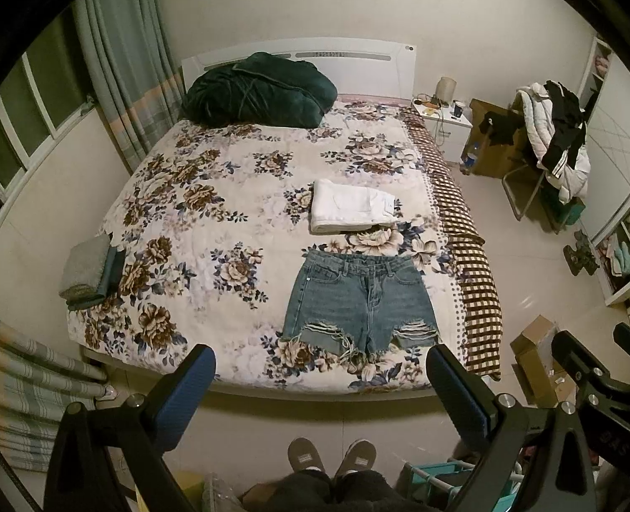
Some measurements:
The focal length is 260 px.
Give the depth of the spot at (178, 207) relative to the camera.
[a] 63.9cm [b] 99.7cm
b
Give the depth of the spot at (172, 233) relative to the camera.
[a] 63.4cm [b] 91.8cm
b
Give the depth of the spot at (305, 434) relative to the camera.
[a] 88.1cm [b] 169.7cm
a
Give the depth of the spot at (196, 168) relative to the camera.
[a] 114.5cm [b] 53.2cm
a
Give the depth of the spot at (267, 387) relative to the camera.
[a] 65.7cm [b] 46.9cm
a
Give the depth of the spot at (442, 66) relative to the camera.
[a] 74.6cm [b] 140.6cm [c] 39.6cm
b
